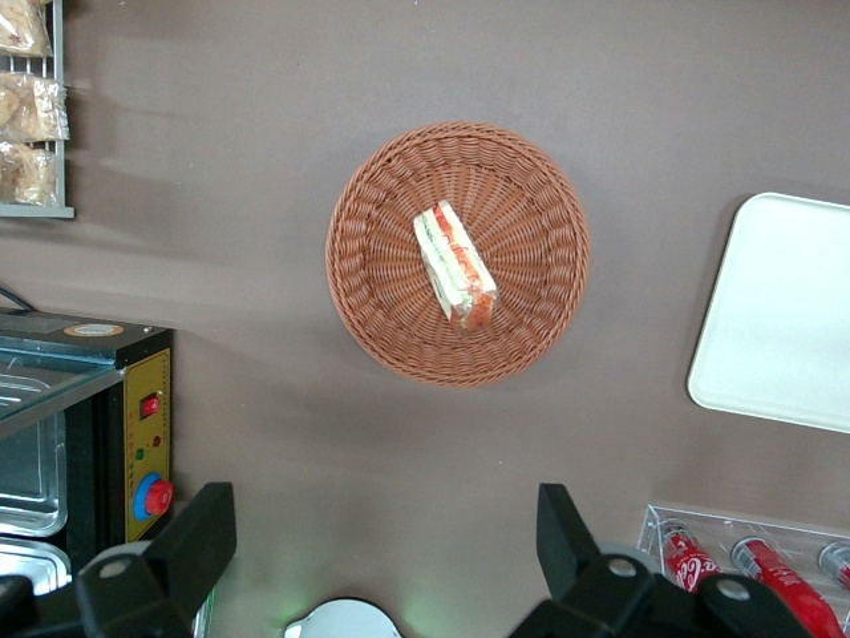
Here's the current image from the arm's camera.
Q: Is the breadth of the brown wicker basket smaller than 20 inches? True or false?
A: true
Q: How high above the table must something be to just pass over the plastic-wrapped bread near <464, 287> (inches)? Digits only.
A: 5
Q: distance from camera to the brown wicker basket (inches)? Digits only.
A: 24
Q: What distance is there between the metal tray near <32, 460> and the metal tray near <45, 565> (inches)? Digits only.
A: 5
